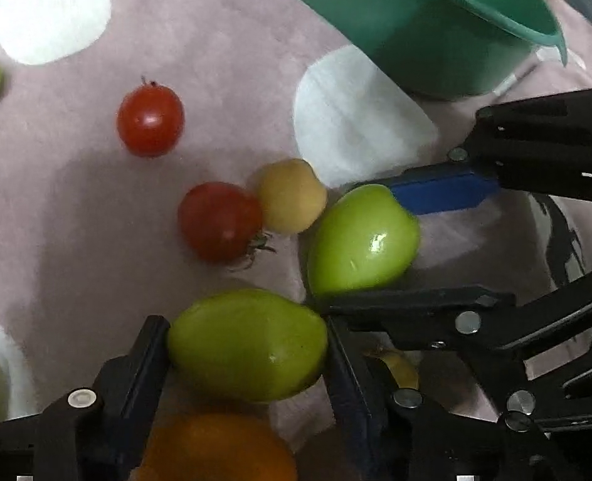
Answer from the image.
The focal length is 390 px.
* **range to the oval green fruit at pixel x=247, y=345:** 9 centimetres.
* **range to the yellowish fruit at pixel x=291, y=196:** 13 centimetres.
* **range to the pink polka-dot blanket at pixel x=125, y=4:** 17 centimetres.
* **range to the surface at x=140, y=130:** 13 centimetres.
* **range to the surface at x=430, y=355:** 13 centimetres.
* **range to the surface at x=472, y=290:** 10 centimetres.
